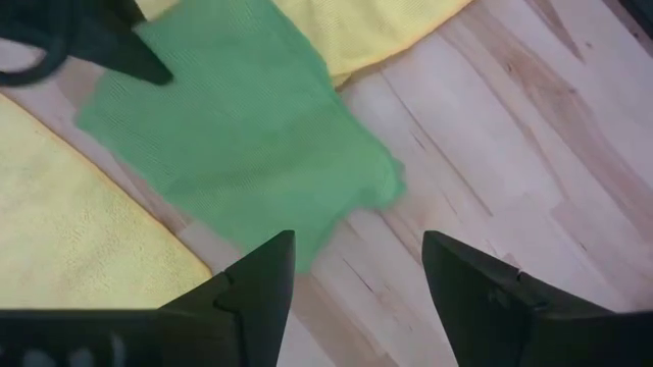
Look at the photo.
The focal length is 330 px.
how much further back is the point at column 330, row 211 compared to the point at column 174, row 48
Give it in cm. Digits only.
8.5
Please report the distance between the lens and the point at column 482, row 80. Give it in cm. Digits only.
26.6
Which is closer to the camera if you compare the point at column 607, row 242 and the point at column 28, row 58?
point at column 607, row 242
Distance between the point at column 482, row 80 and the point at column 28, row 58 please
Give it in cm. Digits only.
40.5
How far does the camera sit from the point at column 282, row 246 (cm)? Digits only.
9.1
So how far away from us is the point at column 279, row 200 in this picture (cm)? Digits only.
27.8
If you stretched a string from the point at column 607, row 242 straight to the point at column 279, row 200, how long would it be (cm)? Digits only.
26.6
